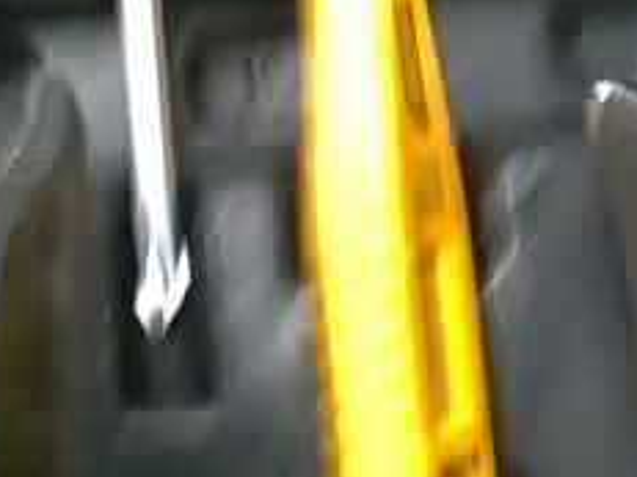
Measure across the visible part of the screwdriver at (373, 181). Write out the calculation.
Physical span ≈ 1.7 cm
Endpoints: (302, 188), (459, 173)
Span in the image = sqrt((459 - 302)^2 + (188 - 173)^2) = 158 px
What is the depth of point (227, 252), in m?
0.112
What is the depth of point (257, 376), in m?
0.108
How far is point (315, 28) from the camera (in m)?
0.116
